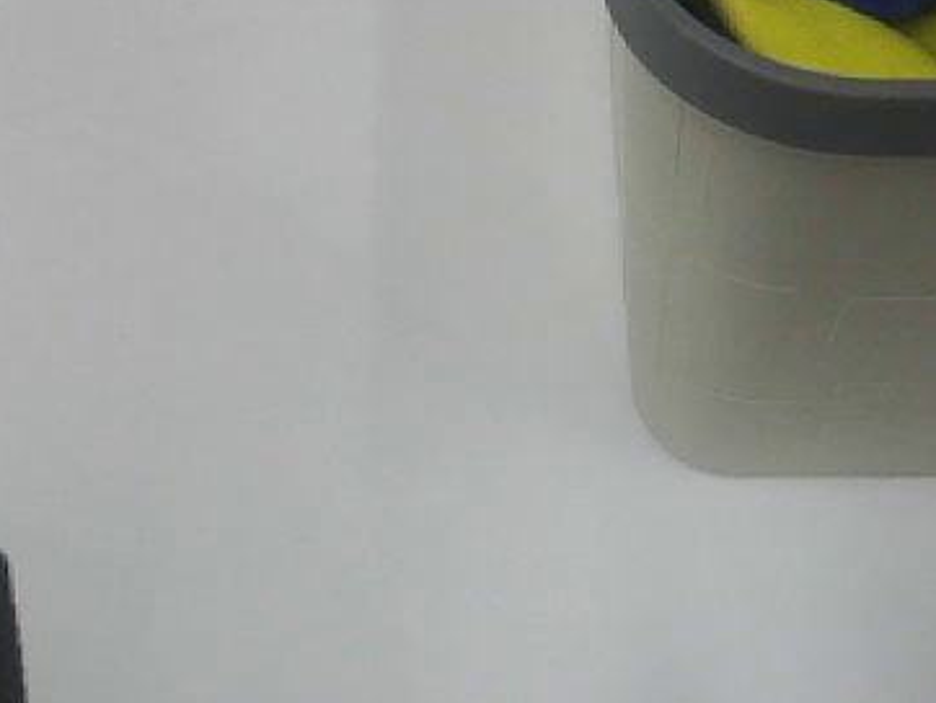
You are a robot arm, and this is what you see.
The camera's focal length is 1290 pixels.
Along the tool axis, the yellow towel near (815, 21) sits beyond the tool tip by 29.8 cm.
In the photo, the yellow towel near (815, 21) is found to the right of the gripper.
